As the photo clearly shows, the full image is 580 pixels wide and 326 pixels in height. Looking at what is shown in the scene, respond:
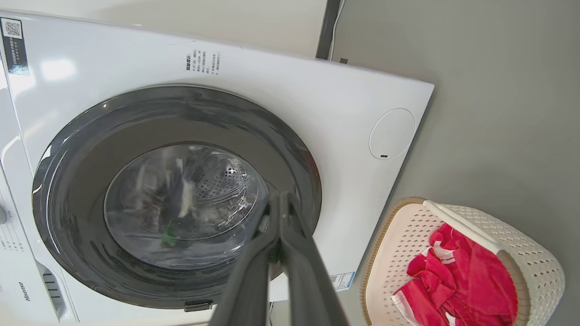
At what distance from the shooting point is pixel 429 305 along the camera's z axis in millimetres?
437

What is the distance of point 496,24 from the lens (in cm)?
41.6

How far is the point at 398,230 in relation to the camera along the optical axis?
0.449 meters

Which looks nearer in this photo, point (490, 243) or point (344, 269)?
point (490, 243)

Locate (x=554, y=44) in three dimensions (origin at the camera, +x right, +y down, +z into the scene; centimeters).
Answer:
(35.0, -15.8, 34.1)

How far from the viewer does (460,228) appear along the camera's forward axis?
306mm

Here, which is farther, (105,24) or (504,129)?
(504,129)

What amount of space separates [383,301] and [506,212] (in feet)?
0.867

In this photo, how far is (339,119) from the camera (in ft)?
1.530

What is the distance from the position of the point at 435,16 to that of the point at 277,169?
0.452 meters

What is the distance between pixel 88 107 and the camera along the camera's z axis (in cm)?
34.1

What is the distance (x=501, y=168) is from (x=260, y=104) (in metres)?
0.386

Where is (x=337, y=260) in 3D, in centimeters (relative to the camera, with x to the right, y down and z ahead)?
(12.3, 25.6, 65.4)

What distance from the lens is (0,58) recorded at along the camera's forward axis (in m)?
0.287

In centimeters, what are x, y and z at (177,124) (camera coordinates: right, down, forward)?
(-16.1, -5.5, 35.6)

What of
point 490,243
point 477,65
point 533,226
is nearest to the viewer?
point 490,243

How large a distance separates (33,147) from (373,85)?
0.544 m

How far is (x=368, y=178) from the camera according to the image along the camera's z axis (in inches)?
21.68

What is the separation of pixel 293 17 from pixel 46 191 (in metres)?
0.707

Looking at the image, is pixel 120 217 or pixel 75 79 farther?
pixel 120 217

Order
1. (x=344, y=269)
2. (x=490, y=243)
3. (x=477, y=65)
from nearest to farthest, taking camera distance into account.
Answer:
(x=490, y=243) < (x=477, y=65) < (x=344, y=269)

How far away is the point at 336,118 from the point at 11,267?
0.667m

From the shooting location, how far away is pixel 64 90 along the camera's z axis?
1.059ft
